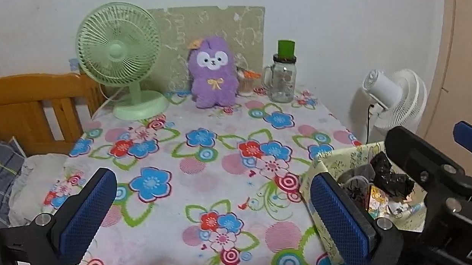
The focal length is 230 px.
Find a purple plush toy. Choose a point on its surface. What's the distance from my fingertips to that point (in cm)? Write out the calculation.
Where the fingertips would meet: pixel (211, 164), depth ~ 13.1 cm
Purple plush toy: pixel (214, 76), depth ~ 67.1 cm
Ahead = object depth - fingertip depth = 67.1 - 13.1 = 54.0 cm
Right of the fingertips ~ 0.6 cm
Down from the fingertips ~ -11.1 cm
Total distance = sqrt(ahead**2 + right**2 + down**2) = sqrt(54.0**2 + 0.6**2 + (-11.1)**2) = 55.1 cm
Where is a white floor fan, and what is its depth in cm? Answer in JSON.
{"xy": [392, 100], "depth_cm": 69.6}
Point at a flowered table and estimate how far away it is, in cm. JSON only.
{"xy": [172, 172], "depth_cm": 44.4}
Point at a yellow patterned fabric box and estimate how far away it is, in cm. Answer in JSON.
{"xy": [324, 161], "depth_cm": 32.8}
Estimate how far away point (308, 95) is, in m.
0.75
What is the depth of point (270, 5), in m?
0.71
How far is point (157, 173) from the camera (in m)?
0.44
